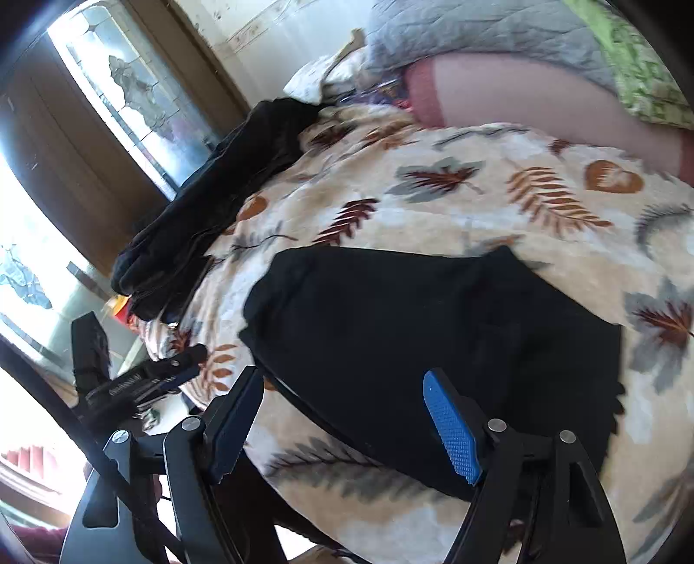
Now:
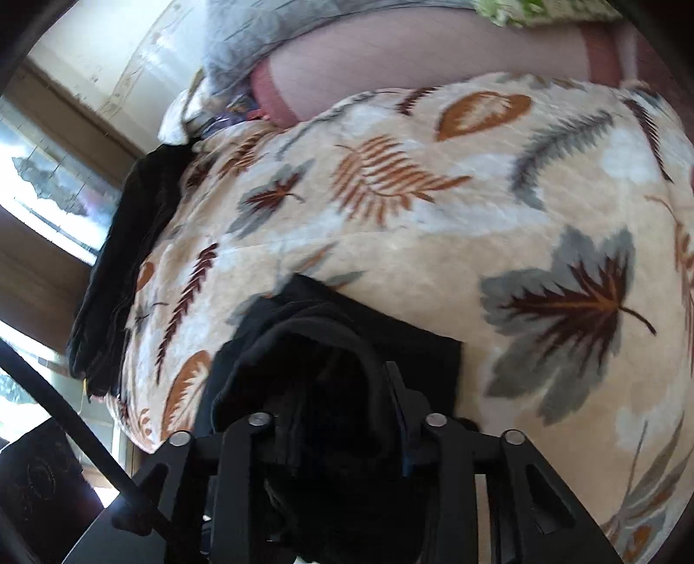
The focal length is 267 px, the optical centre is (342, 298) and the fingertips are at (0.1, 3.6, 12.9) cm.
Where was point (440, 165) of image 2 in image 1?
[592, 207]
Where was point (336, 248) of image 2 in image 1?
[524, 240]
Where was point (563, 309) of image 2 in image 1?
[663, 325]
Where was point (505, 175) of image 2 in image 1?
[631, 230]
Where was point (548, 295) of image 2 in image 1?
[657, 314]
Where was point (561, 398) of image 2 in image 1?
[663, 379]
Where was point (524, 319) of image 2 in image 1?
[645, 324]
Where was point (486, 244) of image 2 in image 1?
[625, 271]
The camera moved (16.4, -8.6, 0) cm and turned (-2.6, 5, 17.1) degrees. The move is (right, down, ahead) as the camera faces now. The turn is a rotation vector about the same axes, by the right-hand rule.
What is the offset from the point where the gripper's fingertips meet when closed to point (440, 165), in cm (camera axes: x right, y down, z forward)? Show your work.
Same point in image 1: (592, 207)
Lens distortion: too large to triangulate
Depth ≈ 24.3 cm
Right of the camera ≈ 10.3 cm
Down from the camera ≈ -14.1 cm
From the fingertips = (right, down, depth) - fingertips = (10.3, -14.1, 24.3) - (0.1, 3.6, 12.9) = (10.2, -17.7, 11.4) cm
Would closing now pinch that exact spot? no
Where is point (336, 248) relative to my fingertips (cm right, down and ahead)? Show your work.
Same point in image 1: (524, 240)
Lens distortion: too large to triangulate
Depth ≈ 26.4 cm
Right of the camera = (x - centre x) * depth / focal length = (336 - 342) * 26.4 / 267 = -0.6 cm
Down from the camera = (y - centre y) * depth / focal length = (248 - 298) * 26.4 / 267 = -4.9 cm
From the fingertips = (right, down, depth) - fingertips = (-0.6, -4.9, 26.4) - (0.1, 3.6, 12.9) = (-0.7, -8.5, 13.5) cm
Would closing now pinch that exact spot? no
